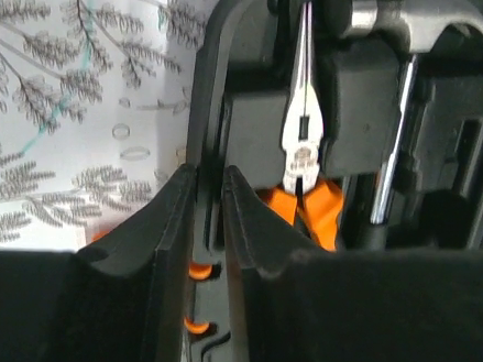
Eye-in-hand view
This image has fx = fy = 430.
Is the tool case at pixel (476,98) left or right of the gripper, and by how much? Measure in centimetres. Right 11.5 cm
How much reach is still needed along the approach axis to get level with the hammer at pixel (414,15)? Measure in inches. 1.9 in
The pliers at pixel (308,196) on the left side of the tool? No
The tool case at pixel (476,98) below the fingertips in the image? No
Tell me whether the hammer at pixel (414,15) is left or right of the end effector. Right
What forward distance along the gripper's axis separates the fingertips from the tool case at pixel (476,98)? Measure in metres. 0.042 m
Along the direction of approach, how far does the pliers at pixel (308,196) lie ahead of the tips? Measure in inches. 0.2 in
